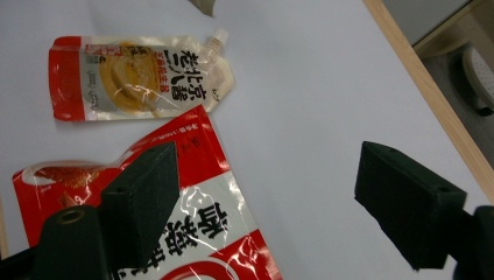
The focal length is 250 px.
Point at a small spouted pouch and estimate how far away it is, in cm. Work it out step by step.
Location: (140, 75)
Opposite edges: (49, 80), (231, 73)
Size in pixels = sqrt((231 - 49)**2 + (80 - 73)**2) = 182 px
True size ~ 16.1 cm
Distance = focal length * true size / size in pixels = 250 * 16.1 / 182 = 22.1 cm
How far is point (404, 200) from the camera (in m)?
0.073
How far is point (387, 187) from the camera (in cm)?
8.0
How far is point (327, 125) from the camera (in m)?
0.299
